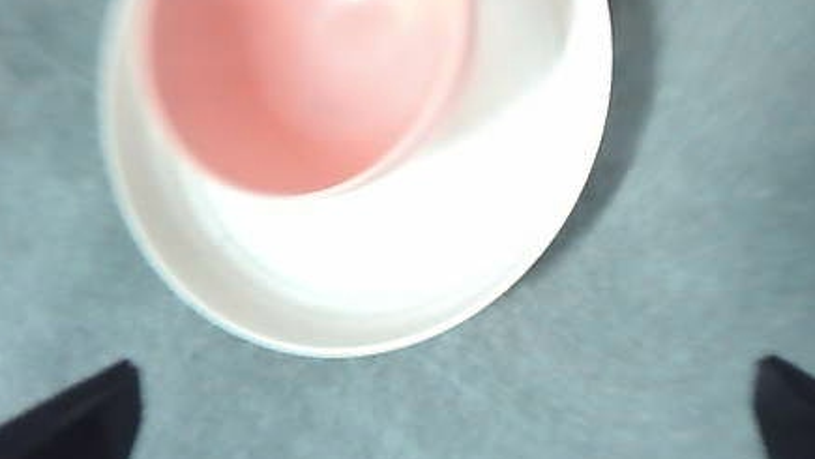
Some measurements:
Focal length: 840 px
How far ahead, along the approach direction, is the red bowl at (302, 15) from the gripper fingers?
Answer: About 223 millimetres, forward only.
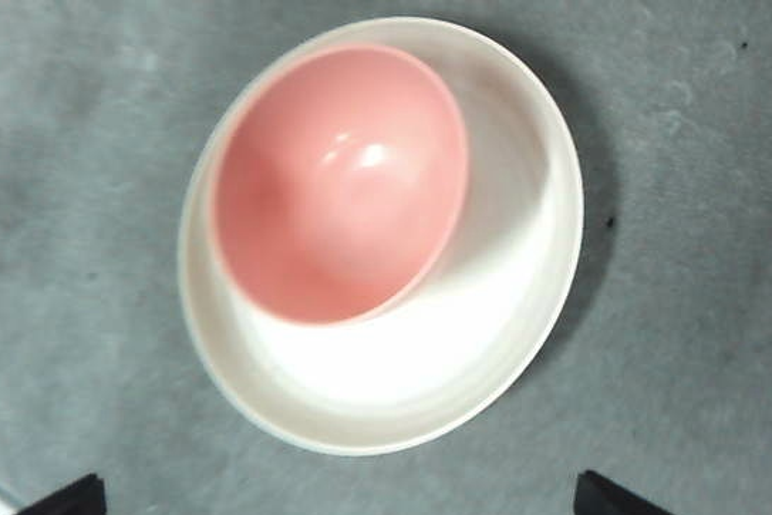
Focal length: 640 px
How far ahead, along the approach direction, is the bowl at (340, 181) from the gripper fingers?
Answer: About 227 millimetres, forward only.
